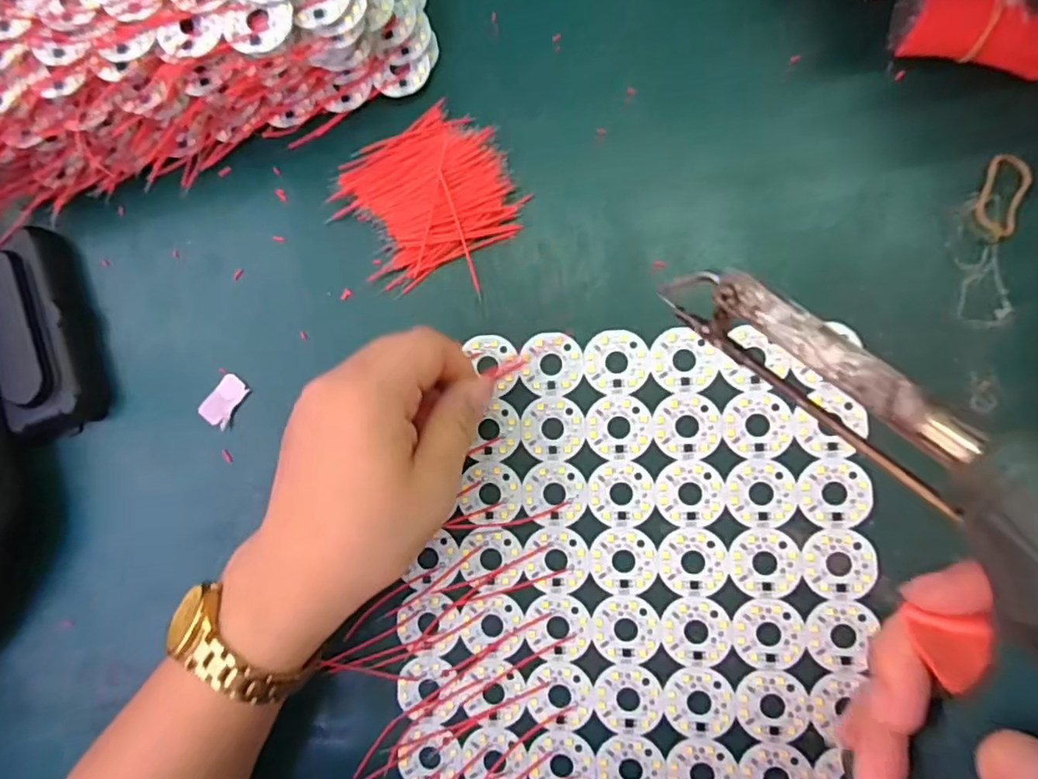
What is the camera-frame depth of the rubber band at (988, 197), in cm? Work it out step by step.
Edge pixels: (1016, 155), (985, 238)
Actual span across the line of sight ≈ 3.9 cm
Span in pixels = √((1016 − 985)² + (238 − 155)²) = 89 px
Focal length ≈ 610 px
Depth = focal length × actual span / span in pixels = 610 × 3.9 / 89 = 26.7 cm
